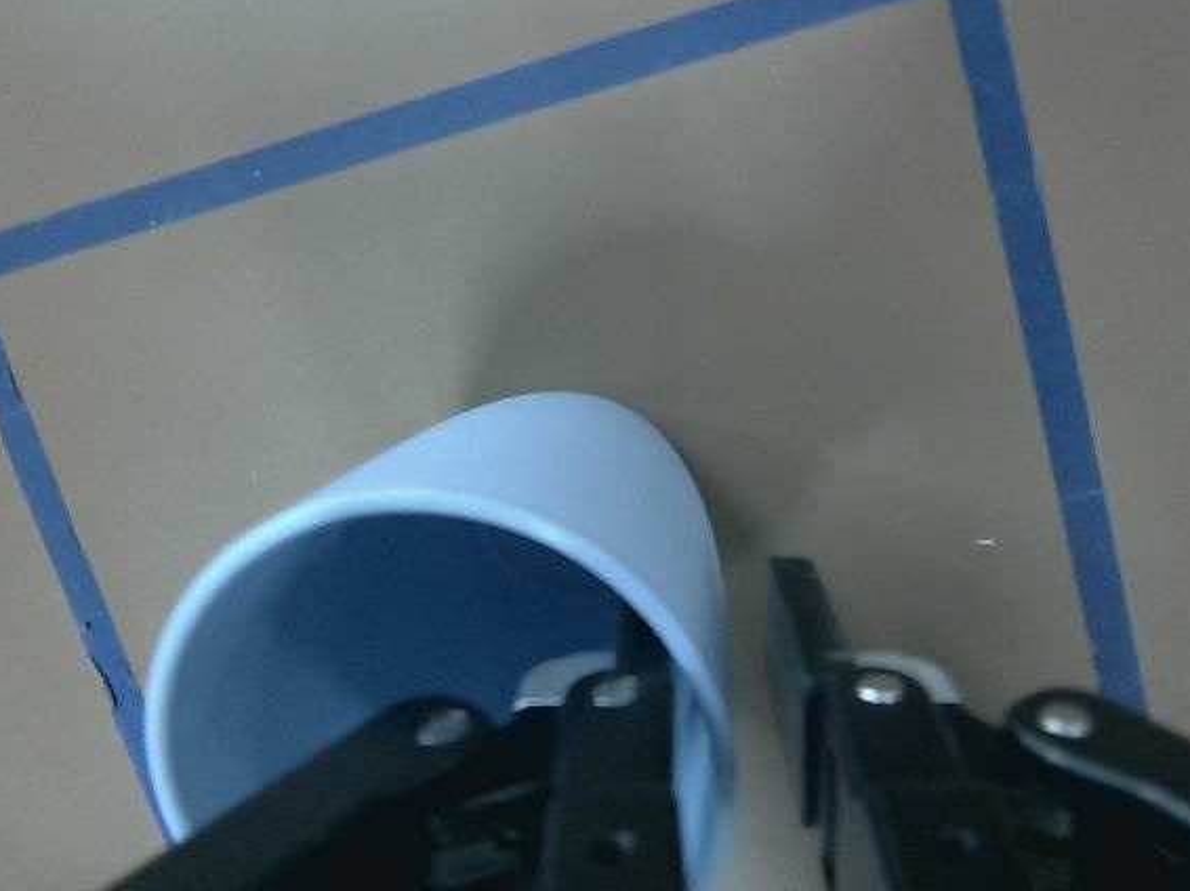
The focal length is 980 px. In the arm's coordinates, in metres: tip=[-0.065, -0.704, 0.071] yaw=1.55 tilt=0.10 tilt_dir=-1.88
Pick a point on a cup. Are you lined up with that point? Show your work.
Cup: pixel (486, 549)
Spot straight below the gripper: (720, 622)
Offset right in the picture ~ -0.056 m
Offset up in the picture ~ -0.009 m, after correcting for the viewing angle (in raw pixels, the point is above the landing spot)
Picture right, in the arm's axes = (cos(yaw), sin(yaw)) = (cos(1.55), sin(1.55)) = (0.021, 1.000)
Picture up, in the arm's axes = (-sin(yaw), cos(yaw)) = (-1.000, 0.021)
Move = offset right * picture right + offset up * picture up = -0.056 * (0.021, 1.000) + (-0.009) * (-1.000, 0.021) = (0.008, -0.056) m
Goal = tip + move = (-0.065, -0.704) + (0.008, -0.056) = (-0.057, -0.760) m
Distance to move = sqrt(0.008**2 + (-0.056)**2) = 0.057 m
Lined up (within 0.02 m)? 0.057 >= 0.02, so no
